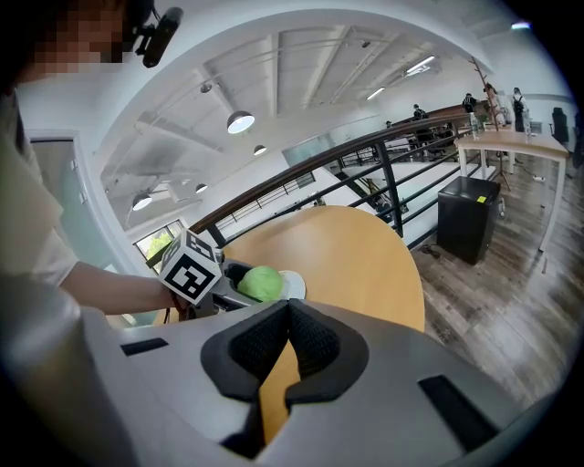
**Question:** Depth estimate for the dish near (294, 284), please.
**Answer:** around 29.2 cm

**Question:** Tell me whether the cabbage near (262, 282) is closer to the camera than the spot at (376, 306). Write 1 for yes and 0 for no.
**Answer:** 0

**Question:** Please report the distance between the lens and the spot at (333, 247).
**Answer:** around 34.5 cm

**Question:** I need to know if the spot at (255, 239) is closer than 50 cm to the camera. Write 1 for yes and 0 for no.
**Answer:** 0

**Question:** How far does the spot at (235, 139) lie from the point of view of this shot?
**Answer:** around 519.0 cm

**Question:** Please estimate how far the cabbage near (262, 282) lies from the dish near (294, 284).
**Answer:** around 8.4 cm

